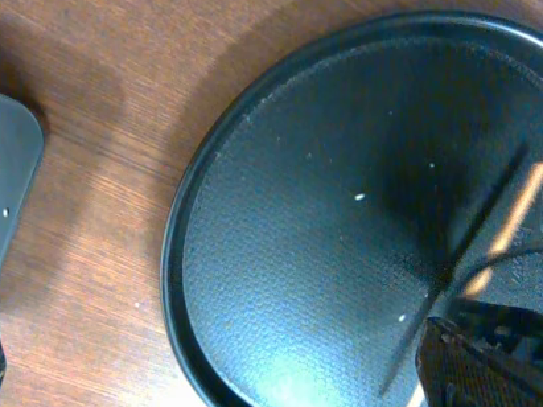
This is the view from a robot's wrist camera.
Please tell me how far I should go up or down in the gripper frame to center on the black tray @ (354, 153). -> down 3.9cm
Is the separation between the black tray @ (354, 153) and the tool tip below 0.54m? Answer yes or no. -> yes
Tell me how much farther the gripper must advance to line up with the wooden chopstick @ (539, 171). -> 23.1cm
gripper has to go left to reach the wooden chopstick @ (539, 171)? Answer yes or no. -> no
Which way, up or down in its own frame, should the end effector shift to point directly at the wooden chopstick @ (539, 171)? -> down
